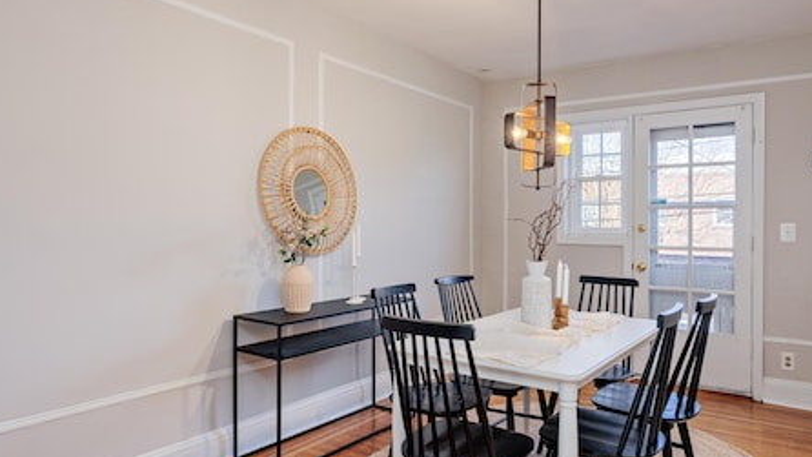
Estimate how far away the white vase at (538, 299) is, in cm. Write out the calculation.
Edges: (537, 261), (536, 328)
Real span ≈ 31.5 cm
Apparent span = √((537 − 536)² + (328 − 261)²) = 67 px
Focal length ≈ 610 px
Distance from the camera = focal length × real span / apparent span = 610 × 31.5 / 67 = 286.8 cm
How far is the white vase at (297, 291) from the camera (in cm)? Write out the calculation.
Edges: (297, 263), (297, 314)
Real span ≈ 27.0 cm
Apparent span = 314 − 263 = 51 px
Distance from the camera = focal length × real span / apparent span = 610 × 27.0 / 51 = 322.9 cm
